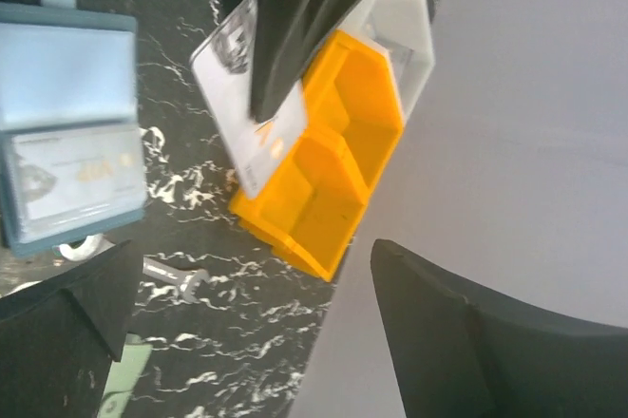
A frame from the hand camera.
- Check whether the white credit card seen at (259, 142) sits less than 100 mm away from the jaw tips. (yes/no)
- yes
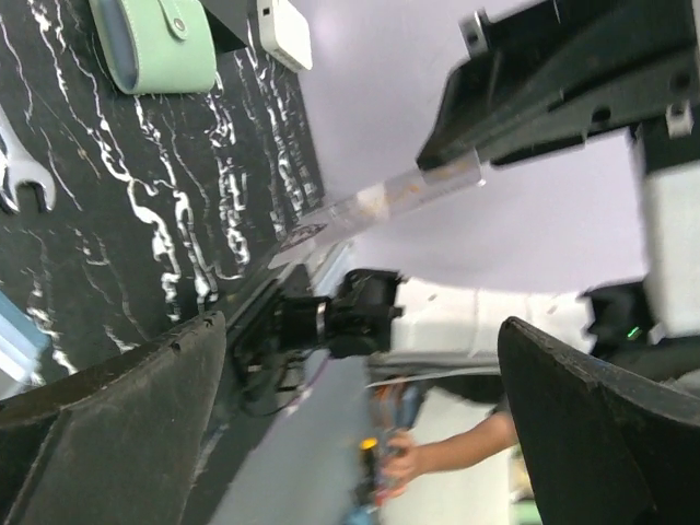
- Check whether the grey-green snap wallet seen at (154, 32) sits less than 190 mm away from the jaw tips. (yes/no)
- no
